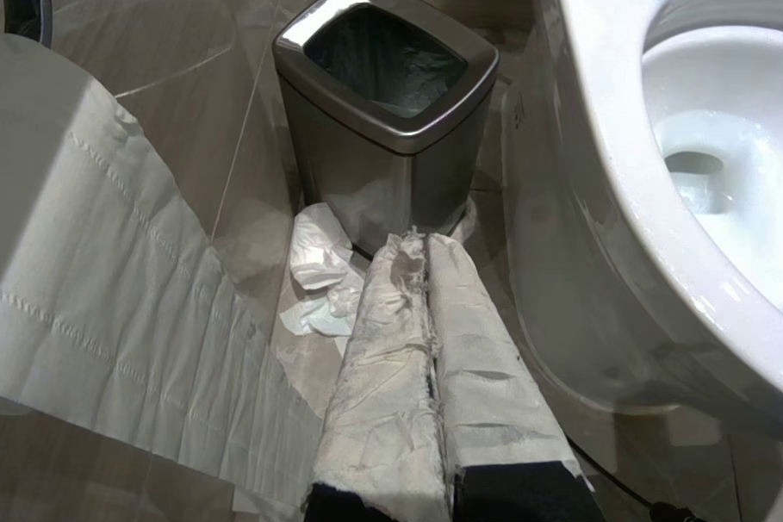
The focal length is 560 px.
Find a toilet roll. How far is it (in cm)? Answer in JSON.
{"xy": [22, 282], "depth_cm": 15.1}
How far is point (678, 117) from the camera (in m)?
0.588
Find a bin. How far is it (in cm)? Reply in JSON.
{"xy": [386, 70], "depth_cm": 71.9}
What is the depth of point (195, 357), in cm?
26.9
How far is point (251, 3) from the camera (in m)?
0.585
